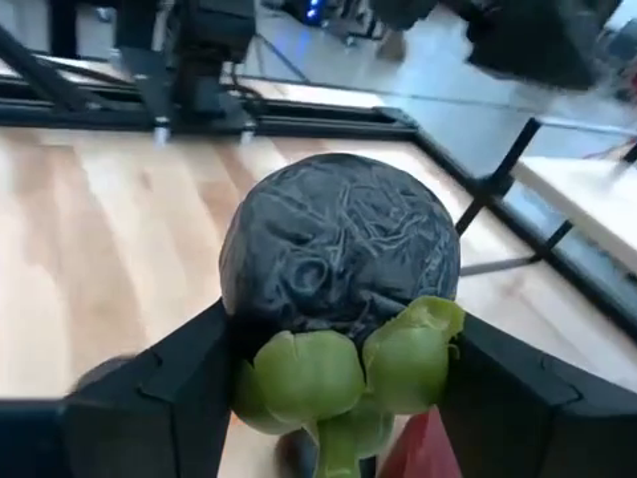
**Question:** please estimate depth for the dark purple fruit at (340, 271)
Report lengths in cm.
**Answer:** 9 cm

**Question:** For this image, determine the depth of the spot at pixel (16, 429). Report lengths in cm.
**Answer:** 3 cm

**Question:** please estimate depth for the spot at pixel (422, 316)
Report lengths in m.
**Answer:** 0.09 m

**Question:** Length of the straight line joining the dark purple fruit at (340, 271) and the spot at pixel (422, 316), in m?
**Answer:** 0.02 m

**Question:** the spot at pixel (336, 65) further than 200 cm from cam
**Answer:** yes

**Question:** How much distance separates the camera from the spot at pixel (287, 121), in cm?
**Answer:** 60 cm

